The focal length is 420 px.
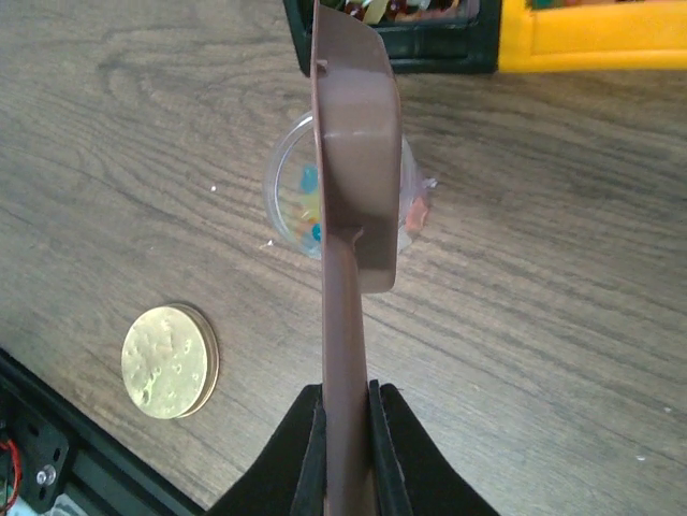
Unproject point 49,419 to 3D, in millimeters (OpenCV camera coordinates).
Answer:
(-245, 136, 348)

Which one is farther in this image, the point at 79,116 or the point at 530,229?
the point at 79,116

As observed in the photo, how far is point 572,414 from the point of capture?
22.1cm

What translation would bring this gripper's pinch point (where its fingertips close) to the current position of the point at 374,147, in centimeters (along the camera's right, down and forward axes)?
(0.7, -6.3, 1.3)

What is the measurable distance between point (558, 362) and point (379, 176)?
0.574 ft

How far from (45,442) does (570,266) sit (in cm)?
41.7

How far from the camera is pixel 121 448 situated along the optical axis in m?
0.33

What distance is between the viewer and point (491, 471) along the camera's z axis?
0.23 m

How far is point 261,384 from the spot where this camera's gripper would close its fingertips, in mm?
211

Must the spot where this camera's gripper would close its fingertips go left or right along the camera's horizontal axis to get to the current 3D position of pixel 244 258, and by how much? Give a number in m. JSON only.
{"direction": "left", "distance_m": 0.073}

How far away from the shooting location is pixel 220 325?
0.31 m

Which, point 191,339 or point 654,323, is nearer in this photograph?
point 654,323

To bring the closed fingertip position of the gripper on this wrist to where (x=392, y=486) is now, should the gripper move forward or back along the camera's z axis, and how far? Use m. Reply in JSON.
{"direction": "back", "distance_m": 0.039}

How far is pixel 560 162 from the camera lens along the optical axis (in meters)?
0.24

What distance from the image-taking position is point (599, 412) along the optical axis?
0.712 ft

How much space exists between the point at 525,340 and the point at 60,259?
391 mm

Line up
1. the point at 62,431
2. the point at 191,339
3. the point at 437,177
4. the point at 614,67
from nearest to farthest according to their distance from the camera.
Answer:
the point at 614,67 < the point at 437,177 < the point at 191,339 < the point at 62,431

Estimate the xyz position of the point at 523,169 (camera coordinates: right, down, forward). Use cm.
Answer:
(10.6, -5.2, 24.3)

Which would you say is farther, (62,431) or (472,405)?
(62,431)

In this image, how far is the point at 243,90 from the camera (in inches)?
12.70

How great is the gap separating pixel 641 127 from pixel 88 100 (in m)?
0.44

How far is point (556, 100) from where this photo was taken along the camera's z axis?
240 mm

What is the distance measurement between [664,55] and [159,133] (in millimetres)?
341

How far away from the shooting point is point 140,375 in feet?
1.04

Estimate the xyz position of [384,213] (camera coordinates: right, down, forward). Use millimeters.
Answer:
(13, -13, 122)

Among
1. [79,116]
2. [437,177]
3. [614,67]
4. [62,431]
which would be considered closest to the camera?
[614,67]

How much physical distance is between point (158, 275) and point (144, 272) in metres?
0.01
